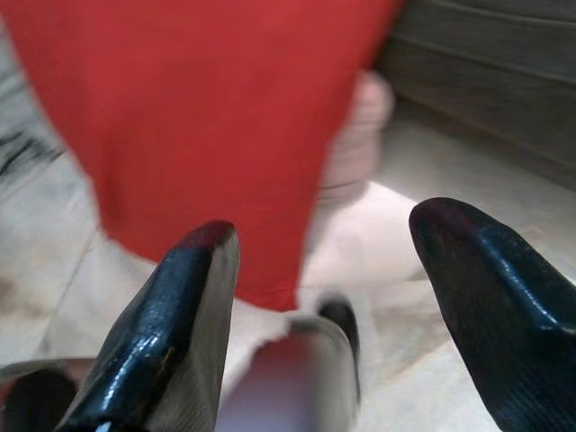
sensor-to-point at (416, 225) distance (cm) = 9.9
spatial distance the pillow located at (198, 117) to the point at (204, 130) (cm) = 1.5
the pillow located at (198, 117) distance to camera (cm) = 33.9
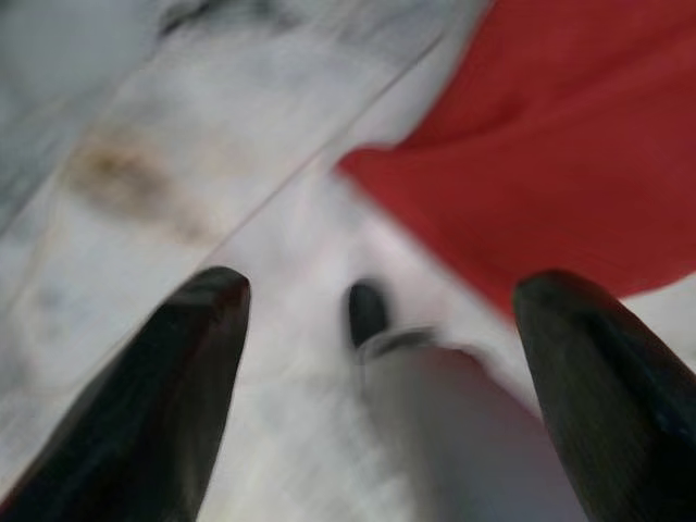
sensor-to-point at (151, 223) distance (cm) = 63.7
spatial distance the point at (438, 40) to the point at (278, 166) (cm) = 28.8
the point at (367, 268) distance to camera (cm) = 63.2
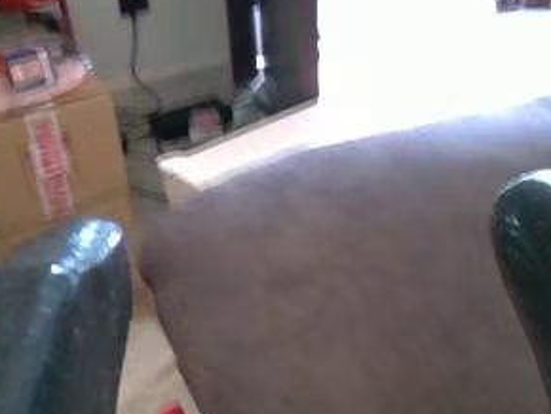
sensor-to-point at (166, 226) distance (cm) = 56.4
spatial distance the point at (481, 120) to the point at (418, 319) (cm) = 22.4
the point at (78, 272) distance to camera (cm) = 7.7
